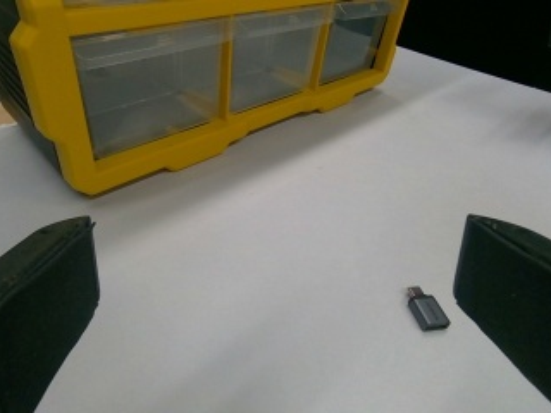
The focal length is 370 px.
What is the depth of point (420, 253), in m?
0.242
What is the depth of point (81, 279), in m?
0.081
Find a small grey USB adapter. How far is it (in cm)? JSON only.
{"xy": [433, 319], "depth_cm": 19.7}
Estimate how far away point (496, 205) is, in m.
0.292
